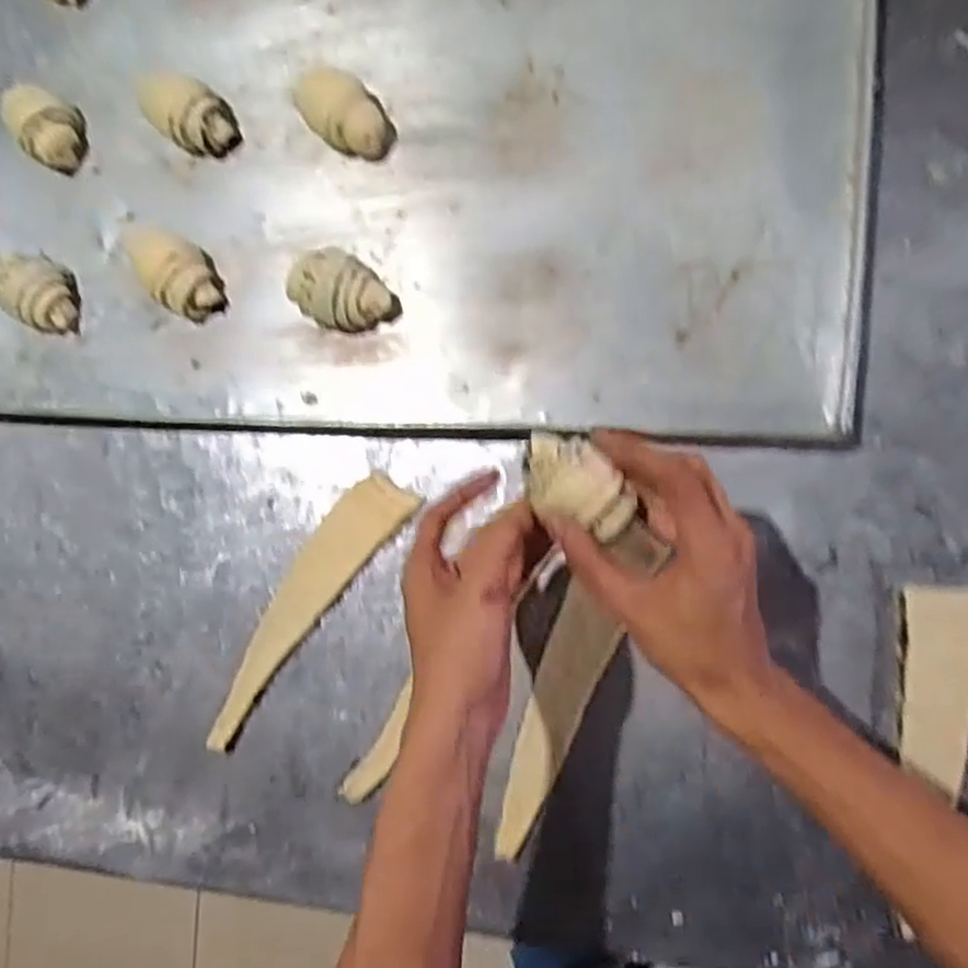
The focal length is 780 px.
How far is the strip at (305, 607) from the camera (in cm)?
58.0
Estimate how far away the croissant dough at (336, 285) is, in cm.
56.5
